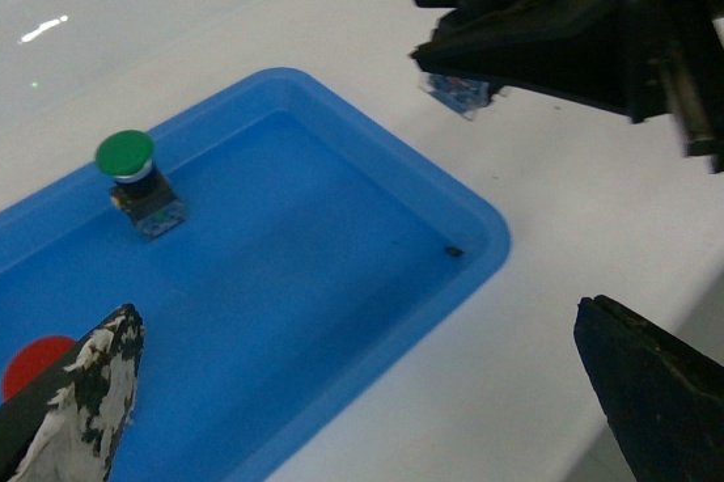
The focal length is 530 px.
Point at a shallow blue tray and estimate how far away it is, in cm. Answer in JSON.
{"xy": [309, 267], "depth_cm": 35.8}
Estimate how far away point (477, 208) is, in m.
0.346
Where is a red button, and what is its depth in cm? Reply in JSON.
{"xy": [41, 352], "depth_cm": 25.1}
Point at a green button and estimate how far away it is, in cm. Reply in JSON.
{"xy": [123, 152], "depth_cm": 33.4}
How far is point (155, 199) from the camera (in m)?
0.358
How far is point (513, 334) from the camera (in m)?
0.318
